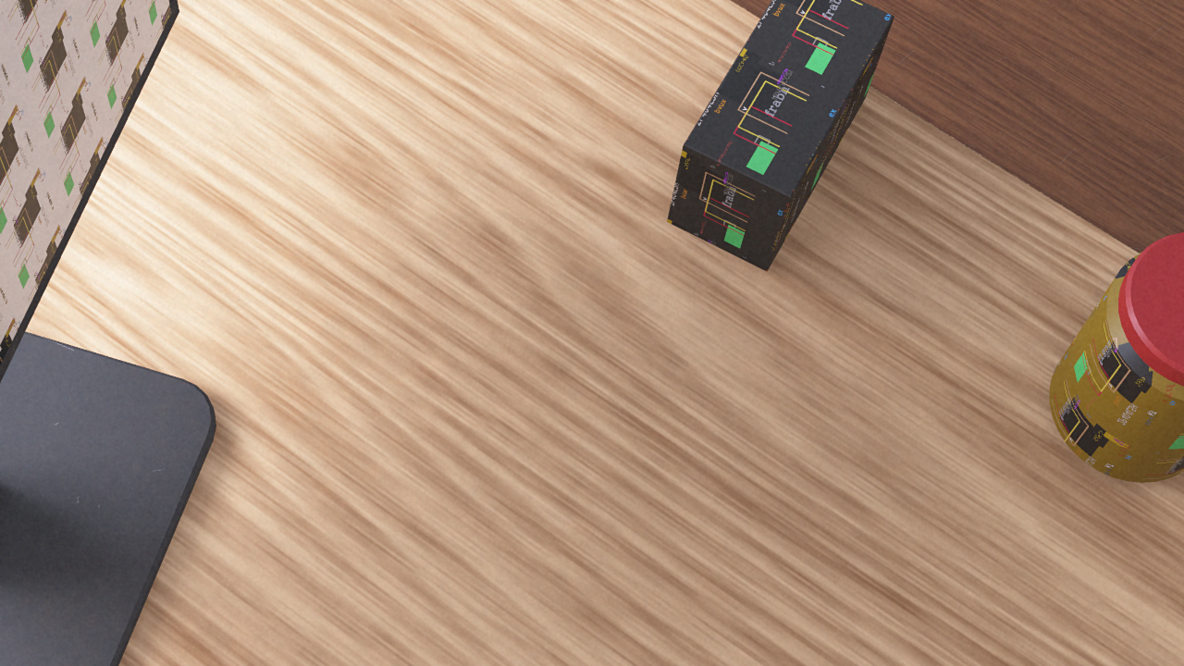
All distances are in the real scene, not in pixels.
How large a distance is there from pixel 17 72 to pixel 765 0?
1.301 m

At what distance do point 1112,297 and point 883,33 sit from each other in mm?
197

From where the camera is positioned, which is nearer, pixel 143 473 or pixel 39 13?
pixel 39 13

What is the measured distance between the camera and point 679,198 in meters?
1.047

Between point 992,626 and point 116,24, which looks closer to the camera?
point 116,24

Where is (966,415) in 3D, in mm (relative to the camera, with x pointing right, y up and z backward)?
(199, -44, -1035)

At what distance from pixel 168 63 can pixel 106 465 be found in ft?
0.821

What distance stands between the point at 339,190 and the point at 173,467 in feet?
0.611

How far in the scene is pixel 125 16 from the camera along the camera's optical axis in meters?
0.925

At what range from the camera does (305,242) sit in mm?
1053

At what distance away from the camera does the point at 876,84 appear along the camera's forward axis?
1987 mm

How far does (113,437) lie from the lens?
3.230ft

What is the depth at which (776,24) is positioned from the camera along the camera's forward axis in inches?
40.93

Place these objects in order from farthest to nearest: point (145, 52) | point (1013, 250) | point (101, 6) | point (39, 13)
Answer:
1. point (1013, 250)
2. point (145, 52)
3. point (101, 6)
4. point (39, 13)

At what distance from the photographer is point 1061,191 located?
194.6 cm

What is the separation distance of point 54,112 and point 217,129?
0.698 ft

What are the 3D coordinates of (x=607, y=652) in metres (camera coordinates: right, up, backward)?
(0.008, -0.158, -0.963)

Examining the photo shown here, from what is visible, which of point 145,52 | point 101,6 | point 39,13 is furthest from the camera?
point 145,52

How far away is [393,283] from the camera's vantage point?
3.432 feet

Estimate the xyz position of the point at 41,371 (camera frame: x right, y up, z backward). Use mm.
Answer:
(-283, -20, -998)

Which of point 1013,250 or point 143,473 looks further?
point 1013,250

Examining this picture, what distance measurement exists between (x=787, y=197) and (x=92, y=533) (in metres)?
0.388

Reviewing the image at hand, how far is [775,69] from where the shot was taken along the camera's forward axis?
1027 mm
